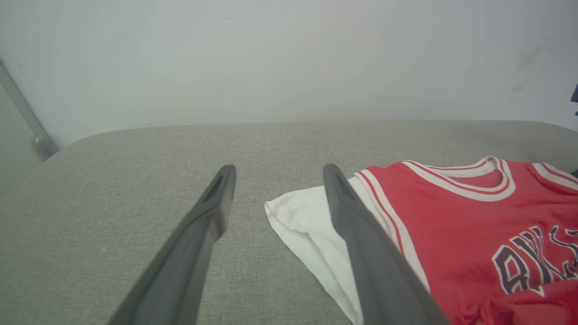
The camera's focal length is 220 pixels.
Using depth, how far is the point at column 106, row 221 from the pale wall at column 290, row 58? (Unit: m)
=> Roughly 0.478 metres.
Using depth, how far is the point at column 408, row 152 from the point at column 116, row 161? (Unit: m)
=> Roughly 0.433 metres.
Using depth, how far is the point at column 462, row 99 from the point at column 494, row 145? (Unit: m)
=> Roughly 0.369 metres.
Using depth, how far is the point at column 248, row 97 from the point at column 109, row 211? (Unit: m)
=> Roughly 0.416 metres.
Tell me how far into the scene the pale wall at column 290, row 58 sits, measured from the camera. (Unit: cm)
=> About 53.8 centimetres.
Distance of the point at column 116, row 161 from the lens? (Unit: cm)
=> Maybe 31.4 centimetres.
